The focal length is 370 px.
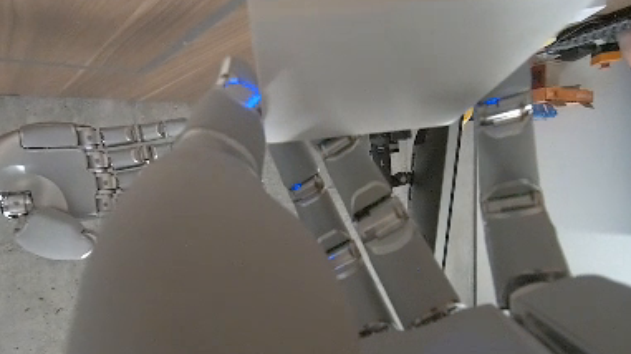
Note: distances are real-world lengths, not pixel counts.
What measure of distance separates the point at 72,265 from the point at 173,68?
0.432 metres

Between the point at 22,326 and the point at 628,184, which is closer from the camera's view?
the point at 22,326

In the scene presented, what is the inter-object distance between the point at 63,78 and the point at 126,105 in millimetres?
217

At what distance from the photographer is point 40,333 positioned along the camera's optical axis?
652mm

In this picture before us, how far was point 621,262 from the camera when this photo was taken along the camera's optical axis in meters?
1.814

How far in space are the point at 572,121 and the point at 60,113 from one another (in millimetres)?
2104

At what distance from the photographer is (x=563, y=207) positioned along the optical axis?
6.465 feet

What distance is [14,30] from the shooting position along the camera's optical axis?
1.365 ft

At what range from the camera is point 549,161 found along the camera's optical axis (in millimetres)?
2006

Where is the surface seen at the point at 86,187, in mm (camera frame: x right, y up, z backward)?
(-221, -10, -336)

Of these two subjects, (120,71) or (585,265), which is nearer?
(120,71)

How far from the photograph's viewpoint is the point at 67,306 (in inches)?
27.14

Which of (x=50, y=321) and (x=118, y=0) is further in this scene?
(x=50, y=321)

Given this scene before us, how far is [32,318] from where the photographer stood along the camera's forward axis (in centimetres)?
64.6

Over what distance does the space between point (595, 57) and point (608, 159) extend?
0.441m

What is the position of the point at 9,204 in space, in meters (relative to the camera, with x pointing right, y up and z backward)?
(-0.274, -0.022, -0.302)

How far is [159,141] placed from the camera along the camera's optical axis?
36.7cm
